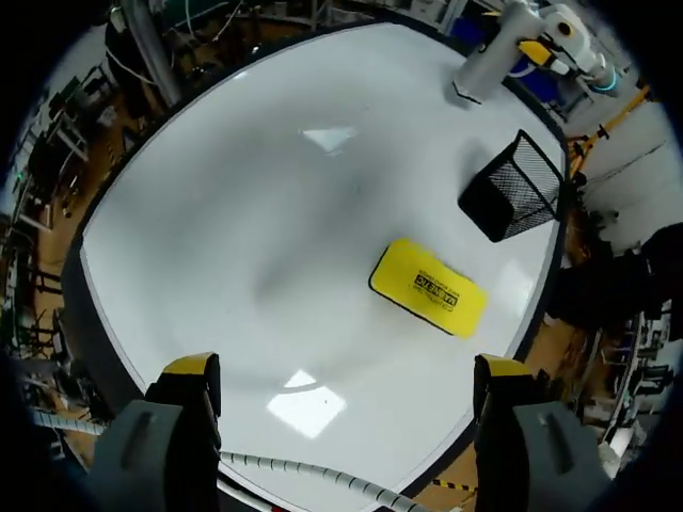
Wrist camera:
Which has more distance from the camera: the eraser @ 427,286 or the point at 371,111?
the point at 371,111
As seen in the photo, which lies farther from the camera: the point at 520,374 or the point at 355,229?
the point at 355,229
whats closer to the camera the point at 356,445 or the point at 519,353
the point at 356,445
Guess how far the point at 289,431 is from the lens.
roughly 166 millimetres
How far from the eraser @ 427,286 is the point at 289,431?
roughly 189 millimetres
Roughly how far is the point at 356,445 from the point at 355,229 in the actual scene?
roughly 217 millimetres
